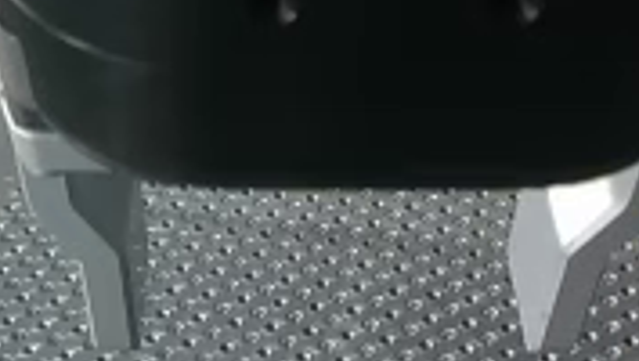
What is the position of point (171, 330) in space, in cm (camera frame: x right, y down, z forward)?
(-7.7, 7.8, 56.5)

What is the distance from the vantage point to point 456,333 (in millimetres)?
562

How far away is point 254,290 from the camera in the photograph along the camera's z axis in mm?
592

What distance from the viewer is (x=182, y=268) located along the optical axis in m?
0.608

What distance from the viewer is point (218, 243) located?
2.058ft

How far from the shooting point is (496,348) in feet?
1.815

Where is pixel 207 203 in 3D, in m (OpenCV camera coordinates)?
(-0.068, 0.014, 0.659)

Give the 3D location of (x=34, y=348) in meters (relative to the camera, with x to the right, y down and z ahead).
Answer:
(-0.147, 0.086, 0.552)

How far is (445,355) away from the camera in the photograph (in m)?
0.550

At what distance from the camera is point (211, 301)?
584mm

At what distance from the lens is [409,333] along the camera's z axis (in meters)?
0.562

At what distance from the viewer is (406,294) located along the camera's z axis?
0.590 meters
